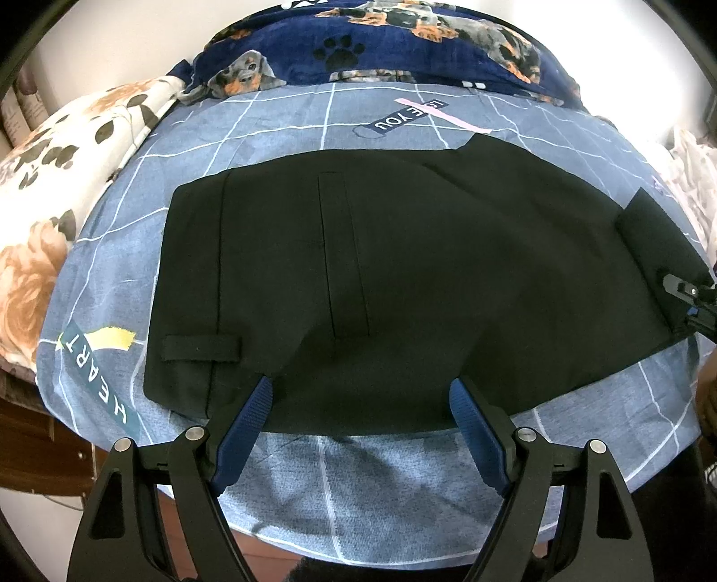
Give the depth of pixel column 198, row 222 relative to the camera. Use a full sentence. Pixel column 198, row 222 sits 6.0 inches from the camera.
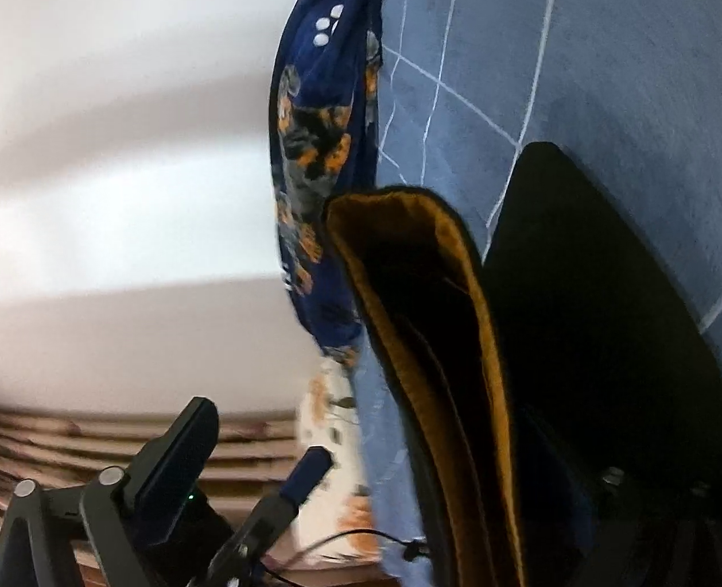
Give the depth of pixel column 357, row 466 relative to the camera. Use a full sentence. Pixel column 357, row 466 sits 32.7 inches from the camera.
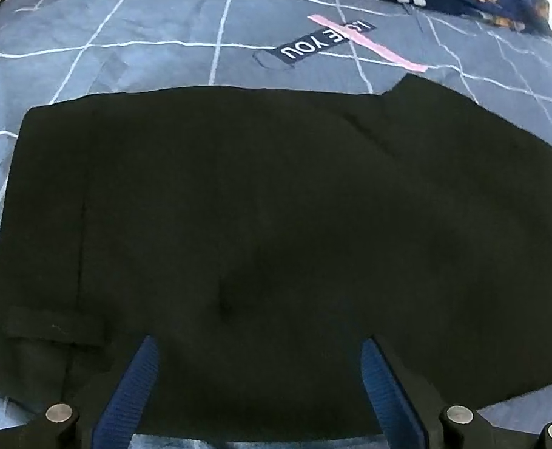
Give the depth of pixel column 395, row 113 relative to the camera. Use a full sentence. Pixel column 395, row 113 sits 9.8 inches from the camera.
